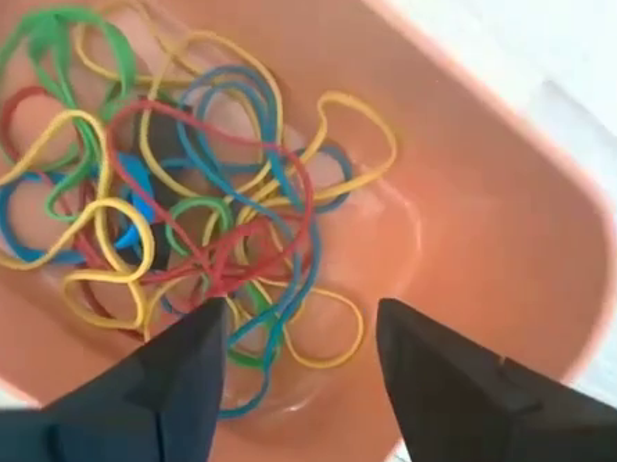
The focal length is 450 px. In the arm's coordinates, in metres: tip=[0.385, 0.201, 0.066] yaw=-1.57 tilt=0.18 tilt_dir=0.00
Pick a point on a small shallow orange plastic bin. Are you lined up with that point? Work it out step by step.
Small shallow orange plastic bin: pixel (497, 255)
Going straight down, the gripper lands at: (287, 262)
Gap right in the picture: about 0.062 m
Gap up in the picture: about 0.009 m
Picture right, in the arm's axes = (cos(yaw), sin(yaw)) = (cos(-1.57), sin(-1.57)) = (0.001, -1.000)
Picture up, in the arm's axes = (-sin(yaw), cos(yaw)) = (1.000, 0.001)
Move = gap right * picture right + gap up * picture up = 0.062 * (0.001, -1.000) + 0.009 * (1.000, 0.001) = (0.009, -0.062) m
Goal = tip + move = (0.385, 0.201) + (0.009, -0.062) = (0.394, 0.139) m
Distance to move = sqrt(0.009^2 + (-0.062)^2) = 0.063 m
Lined up (within 0.02 m)? 0.063 >= 0.02, so no
